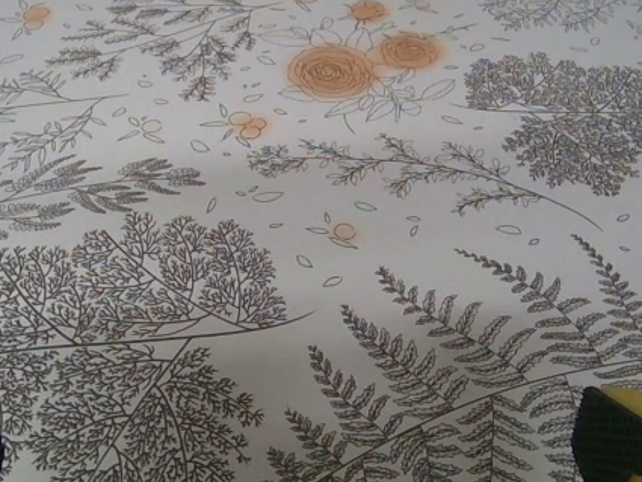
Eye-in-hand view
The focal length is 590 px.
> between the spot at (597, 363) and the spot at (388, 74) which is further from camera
the spot at (388, 74)
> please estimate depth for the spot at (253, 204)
approximately 216 millimeters
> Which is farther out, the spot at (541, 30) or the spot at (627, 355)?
the spot at (541, 30)
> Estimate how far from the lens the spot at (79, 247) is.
approximately 200 millimeters
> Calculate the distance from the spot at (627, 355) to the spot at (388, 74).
approximately 150 millimeters
